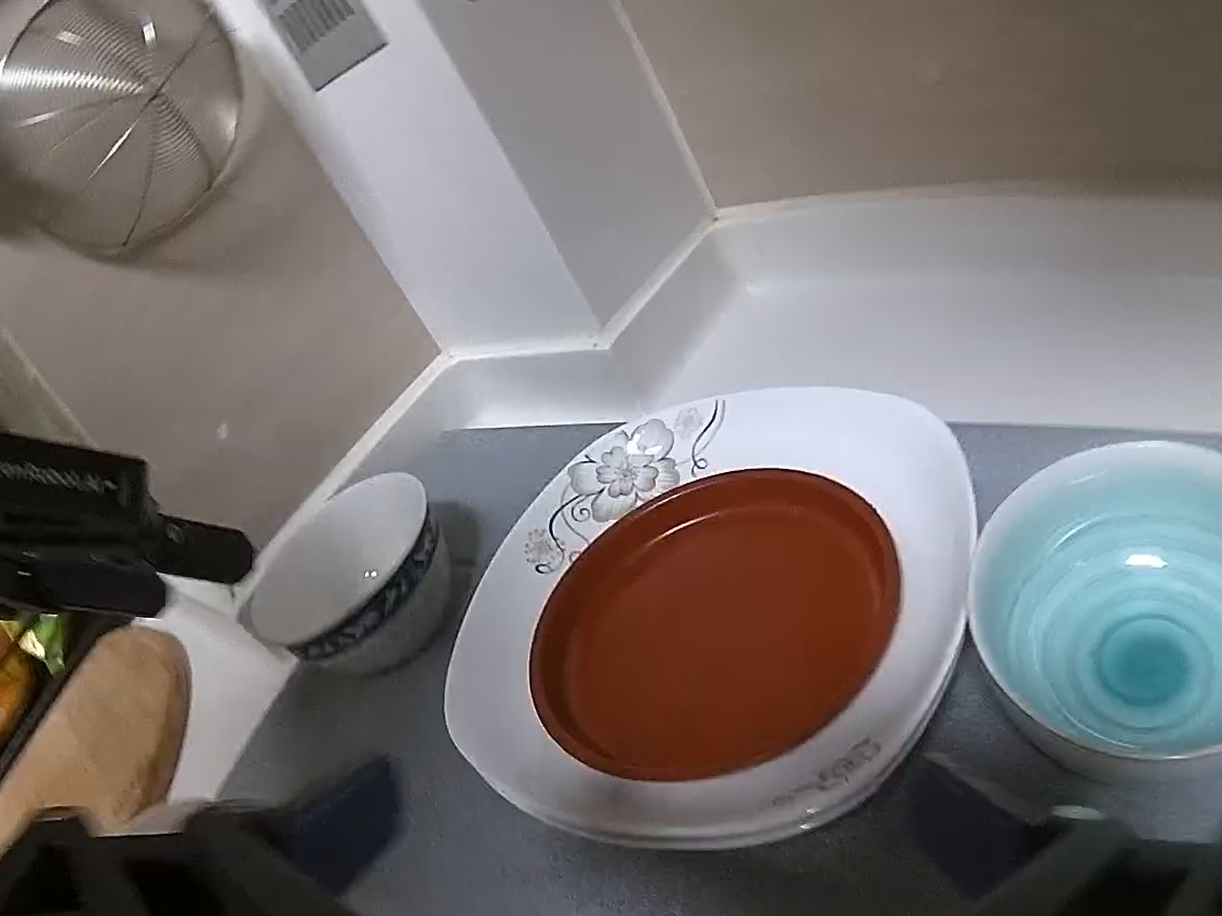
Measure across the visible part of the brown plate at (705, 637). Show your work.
Real size ~ 15.0 cm
Edge pixels: (539, 716), (891, 540)
Size in pixels = sqrt((891 - 539)**2 + (716 - 540)**2) = 394 px
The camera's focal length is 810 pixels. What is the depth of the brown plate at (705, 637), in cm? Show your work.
Distance = focal length * real size / size in pixels = 810 * 15.0 / 394 = 30.8 cm
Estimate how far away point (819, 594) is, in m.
0.31
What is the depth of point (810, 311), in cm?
48.3
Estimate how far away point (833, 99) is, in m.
0.41
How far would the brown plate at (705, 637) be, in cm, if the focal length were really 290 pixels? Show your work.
Distance = focal length * real size / size in pixels = 290 * 15.0 / 394 = 11.0 cm
